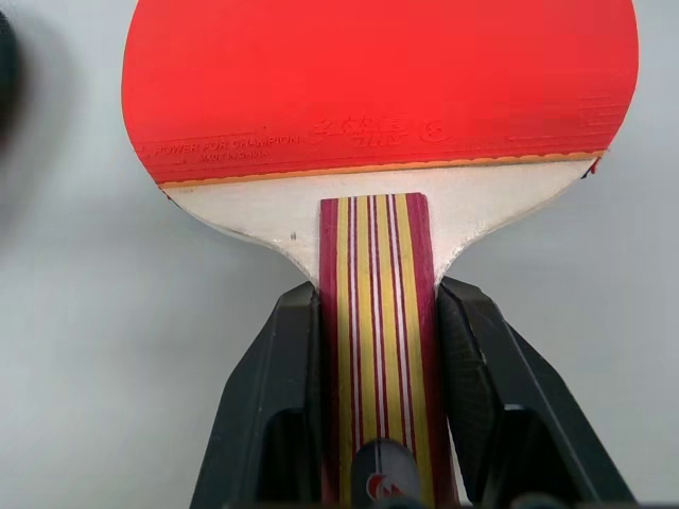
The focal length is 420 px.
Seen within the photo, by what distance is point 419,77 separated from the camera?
0.346 feet

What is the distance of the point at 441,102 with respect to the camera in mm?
103

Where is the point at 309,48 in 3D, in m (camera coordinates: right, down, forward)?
(-0.006, -0.054, 0.110)

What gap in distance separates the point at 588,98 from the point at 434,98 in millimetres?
37

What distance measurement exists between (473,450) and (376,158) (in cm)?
6.5

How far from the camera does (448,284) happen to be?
0.085 metres

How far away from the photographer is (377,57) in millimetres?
108

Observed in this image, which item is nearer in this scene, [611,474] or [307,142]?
[611,474]

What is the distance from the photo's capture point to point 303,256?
96 millimetres

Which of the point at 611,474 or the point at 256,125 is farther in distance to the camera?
the point at 256,125

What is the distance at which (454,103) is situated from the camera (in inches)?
4.05

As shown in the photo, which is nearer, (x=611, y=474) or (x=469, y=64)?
(x=611, y=474)

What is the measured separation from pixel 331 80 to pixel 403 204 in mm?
40

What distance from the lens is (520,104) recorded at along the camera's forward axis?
0.334ft

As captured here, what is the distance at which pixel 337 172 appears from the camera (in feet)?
0.331

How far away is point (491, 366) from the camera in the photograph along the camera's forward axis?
0.063 m

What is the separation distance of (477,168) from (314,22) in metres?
0.058

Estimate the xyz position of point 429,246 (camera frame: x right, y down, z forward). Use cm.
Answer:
(2.1, -0.1, 9.0)

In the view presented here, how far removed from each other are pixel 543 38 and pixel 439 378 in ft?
0.292

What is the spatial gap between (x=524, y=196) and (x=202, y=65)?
8.9 cm

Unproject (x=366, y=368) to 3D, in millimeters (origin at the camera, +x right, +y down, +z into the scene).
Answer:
(6, 22, 78)
